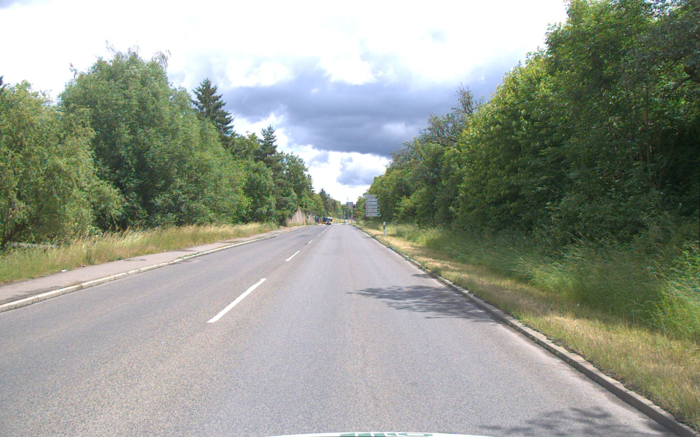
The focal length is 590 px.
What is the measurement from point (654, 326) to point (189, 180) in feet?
109

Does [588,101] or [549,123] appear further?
[549,123]

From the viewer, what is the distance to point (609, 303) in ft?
32.9

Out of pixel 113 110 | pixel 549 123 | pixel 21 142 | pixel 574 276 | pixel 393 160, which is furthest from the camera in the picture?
pixel 393 160

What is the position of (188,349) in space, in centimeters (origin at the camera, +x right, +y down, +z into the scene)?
(-191, 147, 672)

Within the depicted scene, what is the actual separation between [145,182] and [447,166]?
19.1m

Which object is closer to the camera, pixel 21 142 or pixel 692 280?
pixel 692 280

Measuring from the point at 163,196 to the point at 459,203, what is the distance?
59.9ft

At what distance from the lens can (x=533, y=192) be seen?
1901 cm

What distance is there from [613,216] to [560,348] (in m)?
8.81

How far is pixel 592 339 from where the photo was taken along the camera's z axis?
6.59 meters

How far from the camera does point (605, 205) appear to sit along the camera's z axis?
48.5 feet

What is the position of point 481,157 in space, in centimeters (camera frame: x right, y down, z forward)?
(547, -239, 2563)

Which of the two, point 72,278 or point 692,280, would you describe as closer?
point 692,280

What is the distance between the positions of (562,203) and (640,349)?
10946 mm

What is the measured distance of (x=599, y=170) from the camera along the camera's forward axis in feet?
52.2

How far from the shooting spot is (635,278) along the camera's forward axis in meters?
9.70

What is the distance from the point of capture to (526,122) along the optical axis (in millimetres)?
19665

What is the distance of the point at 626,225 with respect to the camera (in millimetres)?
14641

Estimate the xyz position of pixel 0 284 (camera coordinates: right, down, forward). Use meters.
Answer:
(-8.65, 1.62, 14.35)

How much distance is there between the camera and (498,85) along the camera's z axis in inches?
873

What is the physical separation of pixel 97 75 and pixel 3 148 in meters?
19.6

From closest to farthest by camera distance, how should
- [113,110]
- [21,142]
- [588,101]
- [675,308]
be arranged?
1. [675,308]
2. [588,101]
3. [21,142]
4. [113,110]
